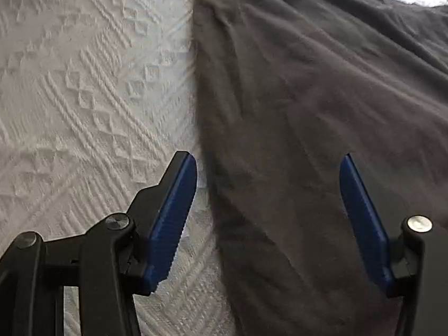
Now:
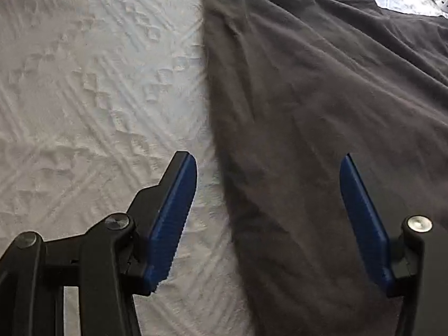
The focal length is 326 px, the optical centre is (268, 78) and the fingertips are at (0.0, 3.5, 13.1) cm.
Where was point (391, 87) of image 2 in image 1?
[392, 81]
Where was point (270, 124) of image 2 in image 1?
[260, 123]
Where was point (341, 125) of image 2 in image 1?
[336, 124]
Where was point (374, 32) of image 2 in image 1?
[375, 22]
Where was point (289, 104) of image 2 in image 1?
[282, 101]
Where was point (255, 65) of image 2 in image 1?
[245, 57]
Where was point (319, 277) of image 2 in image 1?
[307, 289]
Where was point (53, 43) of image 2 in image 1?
[36, 40]
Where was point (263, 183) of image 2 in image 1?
[251, 187]
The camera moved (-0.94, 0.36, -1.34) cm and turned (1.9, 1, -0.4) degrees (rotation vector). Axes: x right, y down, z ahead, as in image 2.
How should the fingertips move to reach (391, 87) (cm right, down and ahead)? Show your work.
Same point in image 1: (392, 81)
Lens distortion: small
With the camera's turn undone = (392, 81) rotated by (-1.9, -1, 0.4) degrees = (386, 93)
Shift in y = 93 − 87 = 6 px, too small to triangulate
Depth by eye ≈ 27.7 cm
Right of the camera ≈ 11.0 cm
Down from the camera ≈ 0.8 cm
From the fingertips = (right, down, depth) − fingertips = (11.0, 0.8, 27.7) − (0.0, 3.5, 13.1) = (11.0, -2.7, 14.6) cm
Between the fingers? no
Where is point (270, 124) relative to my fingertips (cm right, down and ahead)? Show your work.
Same point in image 1: (260, 123)
Lens distortion: small
With the camera's turn undone = (260, 123) rotated by (-1.9, -1, 0.4) degrees = (254, 134)
Shift in x = 254 − 270 = -16 px
Pixels from centre = 254 − 268 = -14 px
Depth = (focal length × move right − pixels from centre × move ahead) / shift = (326 × (-0.94) − (-14) × (-1.34)) / (-16) = (-306.44 − 18.76) / (-16) = -325.2 / (-16) = 20.3 cm
Right of the camera = (x − centre x) × depth / focal length = (270 − 268) × 20.3 / 326 = 0.1 cm
Down from the camera = (y − centre y) × depth / focal length = (124 − 78) × 20.3 / 326 = 2.9 cm
From the fingertips = (right, down, depth) − fingertips = (0.1, 2.9, 20.3) − (0.0, 3.5, 13.1) = (0.1, -0.6, 7.2) cm
Between the fingers? no
